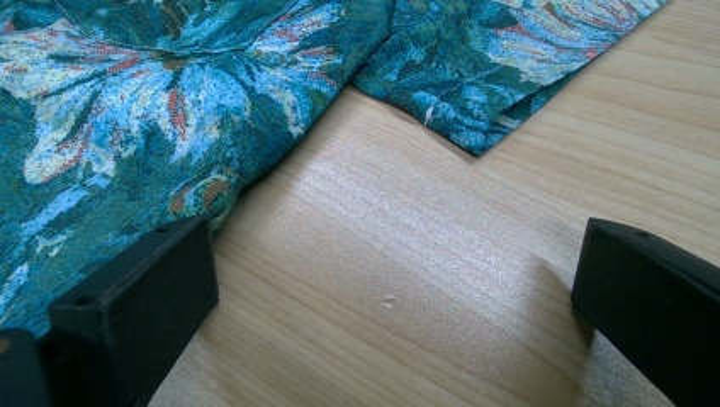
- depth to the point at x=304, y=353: 8.9 cm
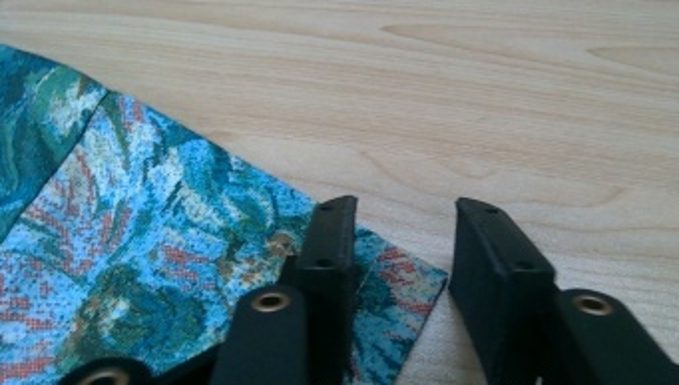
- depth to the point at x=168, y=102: 15.7 cm
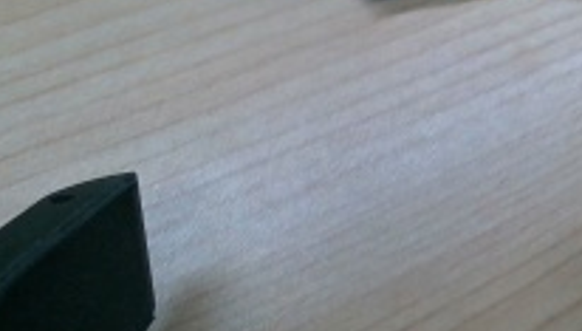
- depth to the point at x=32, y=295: 6.7 cm
